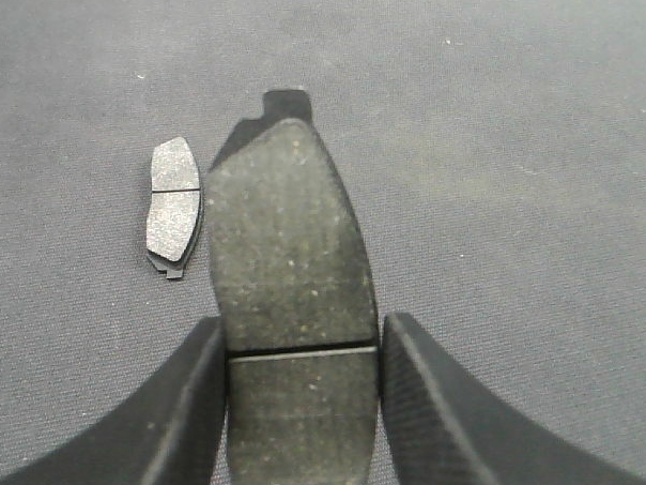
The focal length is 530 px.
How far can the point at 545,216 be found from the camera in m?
0.41

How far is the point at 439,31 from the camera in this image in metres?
0.50

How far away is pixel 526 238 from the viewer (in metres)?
0.40

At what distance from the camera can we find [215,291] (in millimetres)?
113

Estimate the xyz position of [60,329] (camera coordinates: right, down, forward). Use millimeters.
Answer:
(-162, 53, 325)

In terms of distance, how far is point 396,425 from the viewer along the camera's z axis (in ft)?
0.36

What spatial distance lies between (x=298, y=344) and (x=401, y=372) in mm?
24

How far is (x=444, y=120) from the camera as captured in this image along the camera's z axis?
446 millimetres

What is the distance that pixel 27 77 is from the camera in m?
0.42

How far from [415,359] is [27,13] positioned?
509 millimetres

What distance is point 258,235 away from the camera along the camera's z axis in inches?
4.33

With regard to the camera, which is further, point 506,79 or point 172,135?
point 506,79

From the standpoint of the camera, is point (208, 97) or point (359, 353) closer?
point (359, 353)

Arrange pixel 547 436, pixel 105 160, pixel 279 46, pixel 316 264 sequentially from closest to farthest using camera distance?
pixel 547 436 < pixel 316 264 < pixel 105 160 < pixel 279 46

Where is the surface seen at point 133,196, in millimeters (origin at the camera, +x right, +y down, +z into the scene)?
(-137, -33, 376)

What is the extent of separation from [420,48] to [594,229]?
0.22m

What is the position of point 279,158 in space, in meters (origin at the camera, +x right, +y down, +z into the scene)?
(-0.009, -0.017, 0.109)

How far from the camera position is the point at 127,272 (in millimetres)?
348

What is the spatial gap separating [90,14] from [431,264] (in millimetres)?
373

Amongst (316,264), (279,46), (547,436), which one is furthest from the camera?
(279,46)

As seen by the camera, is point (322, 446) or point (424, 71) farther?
point (424, 71)

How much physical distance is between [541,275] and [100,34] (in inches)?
16.25

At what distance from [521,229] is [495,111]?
4.65 inches
